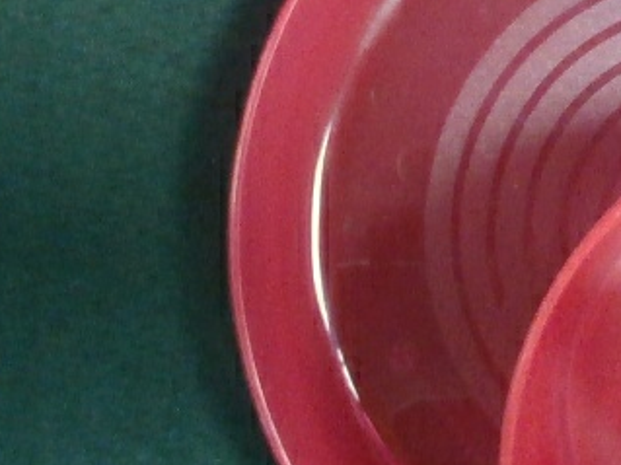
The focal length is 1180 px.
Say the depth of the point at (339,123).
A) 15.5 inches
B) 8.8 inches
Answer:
B) 8.8 inches
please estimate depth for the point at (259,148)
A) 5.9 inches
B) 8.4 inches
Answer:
B) 8.4 inches
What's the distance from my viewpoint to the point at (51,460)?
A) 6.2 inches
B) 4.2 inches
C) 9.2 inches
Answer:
C) 9.2 inches
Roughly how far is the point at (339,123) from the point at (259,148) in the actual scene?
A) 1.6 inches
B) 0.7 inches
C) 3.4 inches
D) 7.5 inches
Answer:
B) 0.7 inches
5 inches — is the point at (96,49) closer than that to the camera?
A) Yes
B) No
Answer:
B) No
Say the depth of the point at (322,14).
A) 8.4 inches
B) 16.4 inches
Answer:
A) 8.4 inches
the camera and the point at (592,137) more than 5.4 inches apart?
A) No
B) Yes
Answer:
B) Yes
